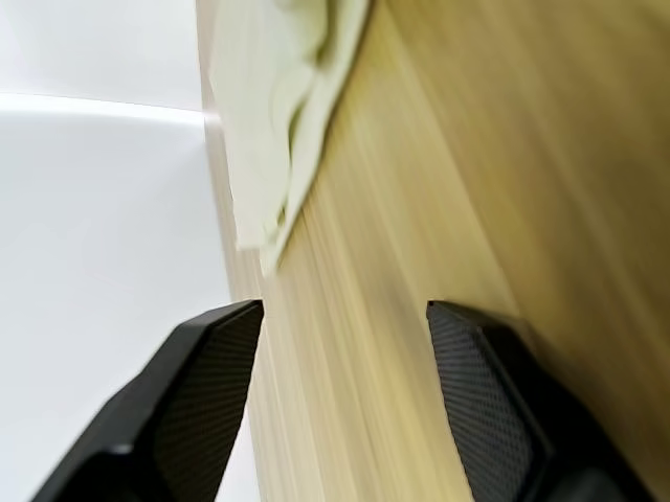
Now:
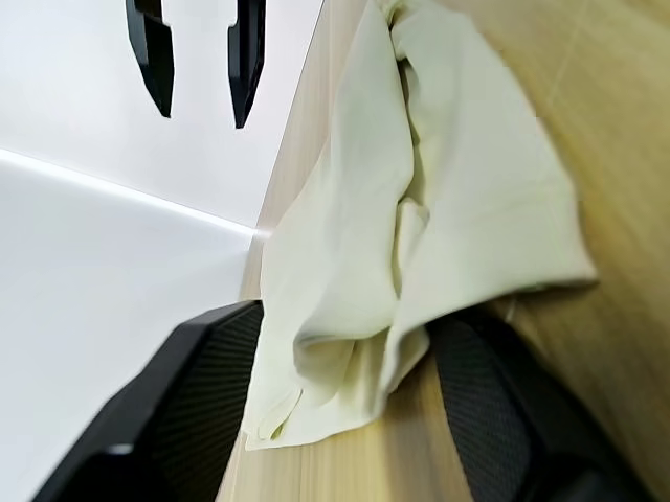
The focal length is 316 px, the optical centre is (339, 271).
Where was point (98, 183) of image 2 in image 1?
[32, 108]
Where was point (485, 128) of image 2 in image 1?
out of view
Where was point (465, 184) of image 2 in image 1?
out of view
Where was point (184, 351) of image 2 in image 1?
on the gripper
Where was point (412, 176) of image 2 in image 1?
out of view
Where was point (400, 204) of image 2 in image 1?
out of view
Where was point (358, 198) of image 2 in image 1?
out of view
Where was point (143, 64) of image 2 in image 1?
out of view
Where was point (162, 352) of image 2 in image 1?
on the gripper
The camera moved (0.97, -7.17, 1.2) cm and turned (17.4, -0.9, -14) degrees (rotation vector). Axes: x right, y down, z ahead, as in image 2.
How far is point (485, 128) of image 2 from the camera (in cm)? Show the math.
In image 1: out of view, so can't triangulate
Depth by eye ≈ 8.8 cm
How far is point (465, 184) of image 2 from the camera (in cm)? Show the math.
In image 1: out of view, so can't triangulate
Depth by eye ≈ 8.7 cm
